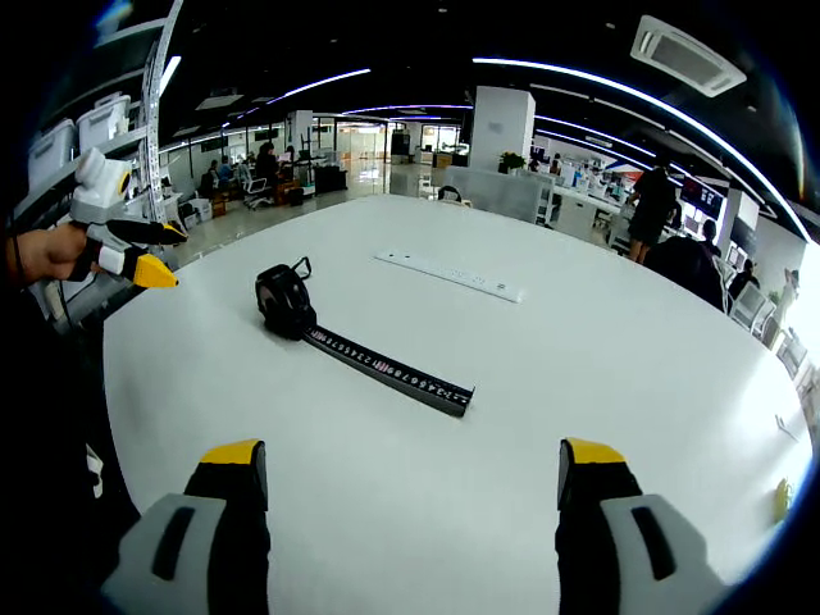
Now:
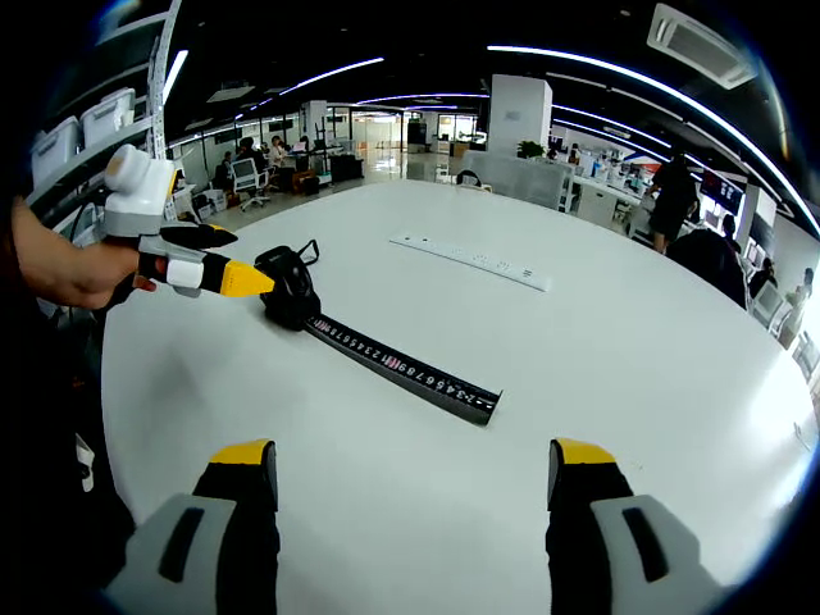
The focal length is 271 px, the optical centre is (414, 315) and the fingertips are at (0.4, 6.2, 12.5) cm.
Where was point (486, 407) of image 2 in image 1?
[462, 402]
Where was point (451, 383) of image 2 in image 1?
[432, 382]
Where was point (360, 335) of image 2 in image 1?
[352, 343]
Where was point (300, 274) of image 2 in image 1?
[299, 291]
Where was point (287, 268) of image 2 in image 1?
[288, 285]
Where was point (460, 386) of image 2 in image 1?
[439, 384]
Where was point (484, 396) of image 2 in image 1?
[460, 392]
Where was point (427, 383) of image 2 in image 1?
[412, 383]
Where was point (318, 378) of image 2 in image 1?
[314, 383]
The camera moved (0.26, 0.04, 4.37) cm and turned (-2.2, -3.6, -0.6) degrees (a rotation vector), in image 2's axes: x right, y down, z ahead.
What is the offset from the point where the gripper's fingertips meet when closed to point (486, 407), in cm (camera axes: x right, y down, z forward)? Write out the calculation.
Match in image 1: (462, 402)
Lens distortion: small
Corrected for the turn = (462, 402) rotated by (2.2, 3.6, 0.6) degrees = (478, 392)
Parallax in y = 392 − 407 = -15 px
Pixels from centre = 392 − 315 = 77 px
Depth = (focal length × move down − pixels from centre × move ahead) ÷ parallax = (271 × 0.04 − 77 × 4.37) ÷ (-15) = (10.84 − 336.49) ÷ (-15) = -325.65 ÷ (-15) = 21.7 cm
Right of the camera ≈ 6.1 cm
Down from the camera ≈ 7.9 cm
From the fingertips = (right, down, depth) − fingertips = (6.1, 7.9, 21.7) − (0.4, 6.2, 12.5) = (5.7, 1.7, 9.2) cm
Between the fingers? no
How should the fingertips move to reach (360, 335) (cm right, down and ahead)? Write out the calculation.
Match in image 1: (352, 343)
Lens distortion: too large to triangulate
Depth by eye ≈ 27.3 cm
Right of the camera = (x − centre x) × depth ÷ focal length = (360 − 414) × 27.3 ÷ 271 = -5.4 cm
Down from the camera = (y − centre y) × depth ÷ focal length = (335 − 315) × 27.3 ÷ 271 = 2.0 cm
From the fingertips = (right, down, depth) − fingertips = (-5.4, 2.0, 27.3) − (0.4, 6.2, 12.5) = (-5.8, -4.2, 14.8) cm
Between the fingers? no
